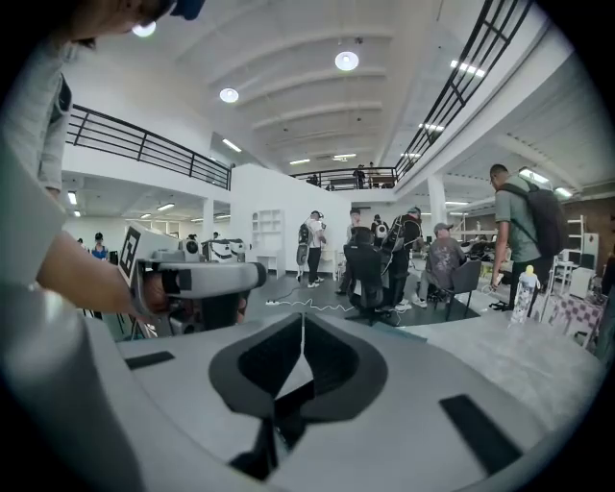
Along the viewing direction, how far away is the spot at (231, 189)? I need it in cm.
Maybe 433.4 cm.
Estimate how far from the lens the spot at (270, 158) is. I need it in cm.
About 668.9 cm from the camera.
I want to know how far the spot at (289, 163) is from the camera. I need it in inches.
Looks like 299.0 in.
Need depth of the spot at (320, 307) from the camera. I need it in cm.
The depth is 212.2 cm.
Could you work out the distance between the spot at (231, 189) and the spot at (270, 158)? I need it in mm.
About 3555 mm apart.
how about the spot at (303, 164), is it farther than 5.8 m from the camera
Yes.
